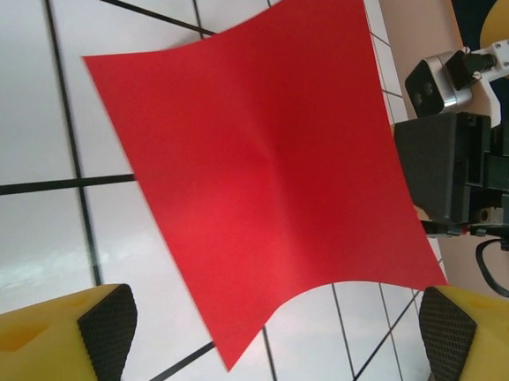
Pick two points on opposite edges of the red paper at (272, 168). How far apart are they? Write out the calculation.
True span ≈ 13.2 cm
Edges: (153, 214), (388, 124)
Span in the image = √((388 - 153)² + (214 - 124)²) = 252 px
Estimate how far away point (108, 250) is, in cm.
16.3
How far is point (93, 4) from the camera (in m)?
0.18
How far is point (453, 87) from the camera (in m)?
0.24
